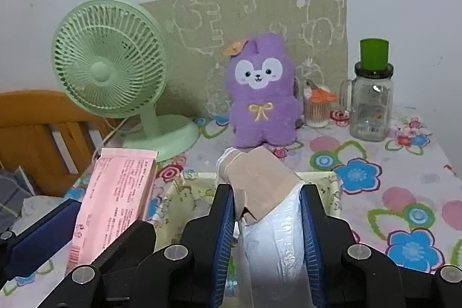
> Suppose a toy car drives from the pink packet at column 115, row 198 straight to the photo's right side. Does it have to cross the middle of the photo?
Yes.
> If I tell you to grab whichever is farther right in the image, which do you take, the pink packet at column 115, row 198 or the purple plush bunny?
The purple plush bunny.
> If the purple plush bunny and the pink packet at column 115, row 198 swapped places, would the purple plush bunny end up farther from the camera than it is now?
No.
> Switching sharp focus from the purple plush bunny to the pink packet at column 115, row 198, should the focus distance move nearer or farther?
Nearer.
